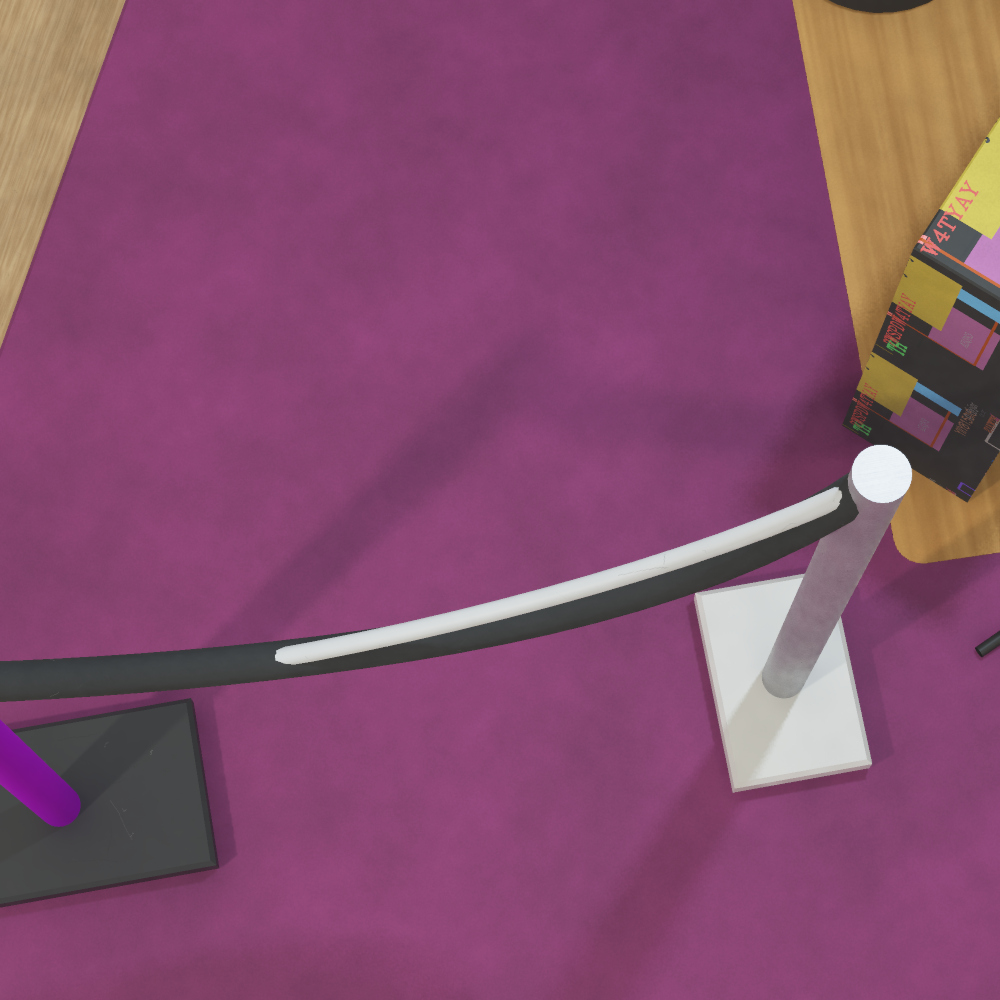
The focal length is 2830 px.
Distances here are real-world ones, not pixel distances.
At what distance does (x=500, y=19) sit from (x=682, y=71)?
0.274 feet

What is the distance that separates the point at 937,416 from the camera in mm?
1115

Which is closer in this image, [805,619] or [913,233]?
[805,619]

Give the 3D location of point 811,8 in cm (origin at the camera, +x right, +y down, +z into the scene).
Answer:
(13.7, -21.6, 124.4)

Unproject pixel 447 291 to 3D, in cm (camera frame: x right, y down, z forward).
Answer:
(-2.3, -9.0, 121.4)

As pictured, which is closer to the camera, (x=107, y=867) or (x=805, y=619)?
(x=805, y=619)

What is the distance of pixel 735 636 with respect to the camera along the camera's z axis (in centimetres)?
116.0

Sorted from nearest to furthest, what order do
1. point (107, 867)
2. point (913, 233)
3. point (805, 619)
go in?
1. point (805, 619)
2. point (107, 867)
3. point (913, 233)

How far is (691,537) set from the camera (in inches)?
46.69

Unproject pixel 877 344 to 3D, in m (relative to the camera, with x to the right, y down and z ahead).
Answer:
(0.145, -0.060, 1.083)

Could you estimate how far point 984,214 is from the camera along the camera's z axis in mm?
980

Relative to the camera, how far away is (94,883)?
1.138 m

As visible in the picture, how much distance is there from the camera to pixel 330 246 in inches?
47.99

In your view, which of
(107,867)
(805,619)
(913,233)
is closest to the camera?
(805,619)

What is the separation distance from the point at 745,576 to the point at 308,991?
0.248 meters

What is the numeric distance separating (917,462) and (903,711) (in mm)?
104

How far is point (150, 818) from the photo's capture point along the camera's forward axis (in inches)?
45.02

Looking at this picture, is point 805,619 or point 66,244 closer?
point 805,619

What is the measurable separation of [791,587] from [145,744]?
0.894ft

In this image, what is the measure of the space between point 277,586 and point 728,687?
7.59 inches

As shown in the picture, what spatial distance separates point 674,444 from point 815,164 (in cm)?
14.1

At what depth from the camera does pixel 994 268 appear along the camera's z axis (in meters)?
0.975

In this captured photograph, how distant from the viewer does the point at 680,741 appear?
1.165 meters
